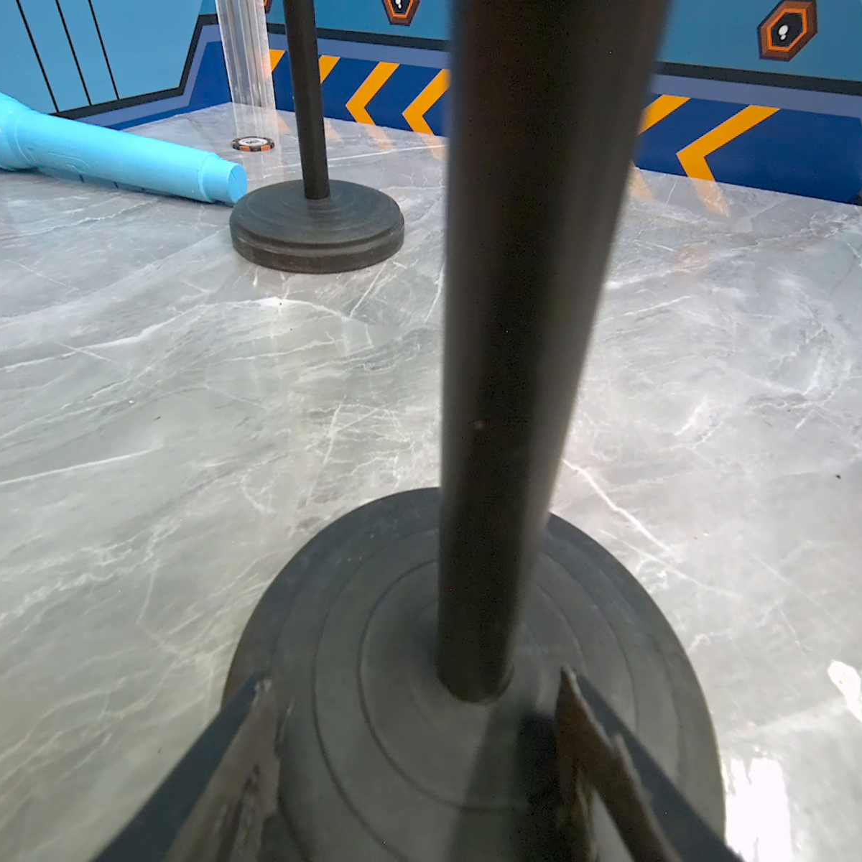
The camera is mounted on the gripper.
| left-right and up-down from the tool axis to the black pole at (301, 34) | 62 mm to the left, 145 mm up |
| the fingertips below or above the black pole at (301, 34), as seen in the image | below |
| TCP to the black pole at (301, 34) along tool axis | 255 mm |
